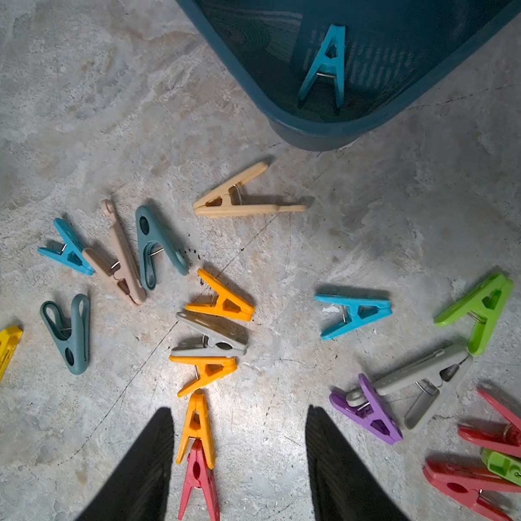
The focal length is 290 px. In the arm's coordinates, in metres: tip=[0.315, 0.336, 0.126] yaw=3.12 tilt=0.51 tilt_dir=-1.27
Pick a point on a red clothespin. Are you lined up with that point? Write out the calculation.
Red clothespin: pixel (520, 442)
Where the gripper would land: (260, 336)
Error right in the picture ≈ 0.157 m
Error up in the picture ≈ -0.052 m
Picture right, in the arm's axes = (cos(yaw), sin(yaw)) = (cos(3.12), sin(3.12)) = (-1.000, 0.022)
Picture up, in the arm's axes = (-sin(yaw), cos(yaw)) = (-0.022, -1.000)
Move = error right × picture right + error up × picture up = 0.157 × (-1.000, 0.022) + (-0.052) × (-0.022, -1.000) = (-0.156, 0.055) m
New position = tip + move = (0.315, 0.336) + (-0.156, 0.055) = (0.159, 0.391) m
Length of the move = √((-0.156)² + 0.055²) = 0.165 m
Lined up (within 0.02 m)? 0.165 ≥ 0.02, so no
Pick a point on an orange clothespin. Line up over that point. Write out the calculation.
Orange clothespin: pixel (228, 299)
Where the gripper would land: (260, 336)
Error right in the picture ≈ -0.023 m
Error up in the picture ≈ 0.025 m
Picture right, in the arm's axes = (cos(yaw), sin(yaw)) = (cos(3.12), sin(3.12)) = (-1.000, 0.022)
Picture up, in the arm's axes = (-sin(yaw), cos(yaw)) = (-0.022, -1.000)
Move = error right × picture right + error up × picture up = -0.023 × (-1.000, 0.022) + 0.025 × (-0.022, -1.000) = (0.022, -0.026) m
New position = tip + move = (0.315, 0.336) + (0.022, -0.026) = (0.337, 0.310) m
Length of the move = √(0.022² + (-0.026)²) = 0.034 m
Lined up before the move (within 0.02 m)? 0.034 ≥ 0.02, so no
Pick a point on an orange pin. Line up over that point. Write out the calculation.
Orange pin: pixel (196, 427)
Where the gripper would land: (260, 336)
Error right in the picture ≈ -0.047 m
Error up in the picture ≈ -0.064 m
Picture right, in the arm's axes = (cos(yaw), sin(yaw)) = (cos(3.12), sin(3.12)) = (-1.000, 0.022)
Picture up, in the arm's axes = (-sin(yaw), cos(yaw)) = (-0.022, -1.000)
Move = error right × picture right + error up × picture up = -0.047 × (-1.000, 0.022) + (-0.064) × (-0.022, -1.000) = (0.048, 0.063) m
New position = tip + move = (0.315, 0.336) + (0.048, 0.063) = (0.363, 0.399) m
Length of the move = √(0.048² + 0.063²) = 0.079 m
Lined up before the move (within 0.02 m)? 0.079 ≥ 0.02, so no
